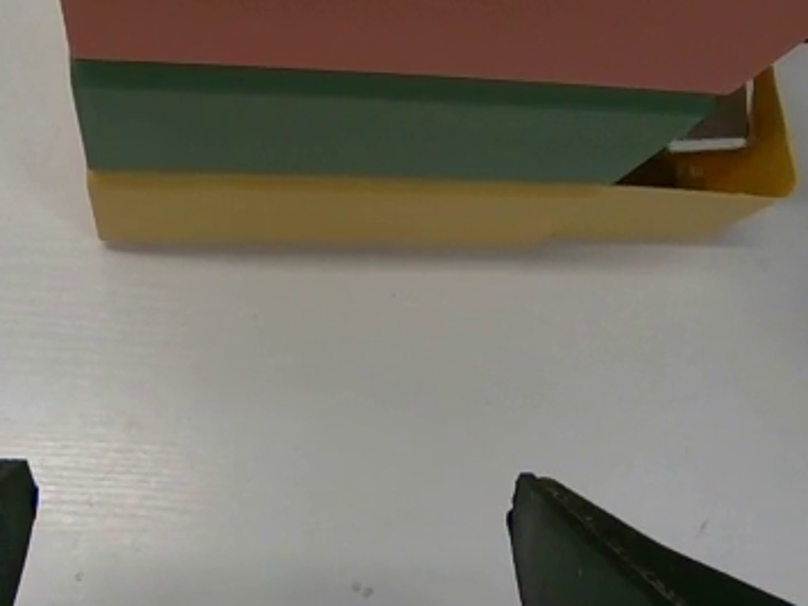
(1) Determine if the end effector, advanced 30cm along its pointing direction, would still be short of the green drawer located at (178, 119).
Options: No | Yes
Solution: No
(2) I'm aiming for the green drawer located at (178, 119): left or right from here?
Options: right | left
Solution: left
